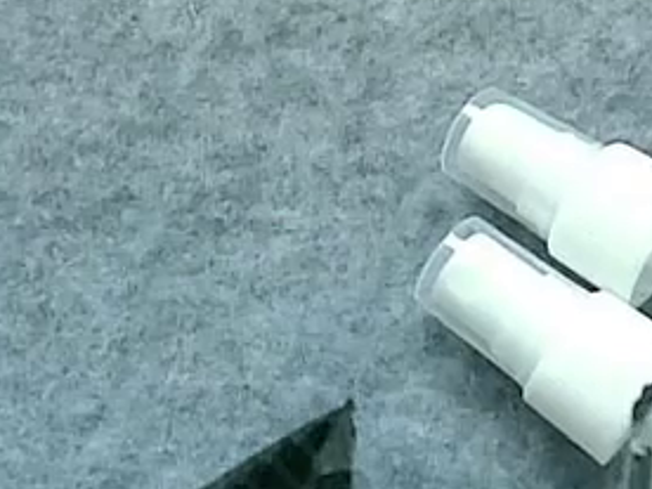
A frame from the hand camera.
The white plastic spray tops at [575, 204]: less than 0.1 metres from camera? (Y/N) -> N
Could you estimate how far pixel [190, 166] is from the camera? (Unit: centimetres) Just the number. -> 20.2
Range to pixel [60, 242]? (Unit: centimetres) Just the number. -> 20.2
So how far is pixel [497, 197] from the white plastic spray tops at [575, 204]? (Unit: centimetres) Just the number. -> 1.6
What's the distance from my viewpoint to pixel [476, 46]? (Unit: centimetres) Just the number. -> 19.9
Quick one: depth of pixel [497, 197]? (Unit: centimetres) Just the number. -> 17.6
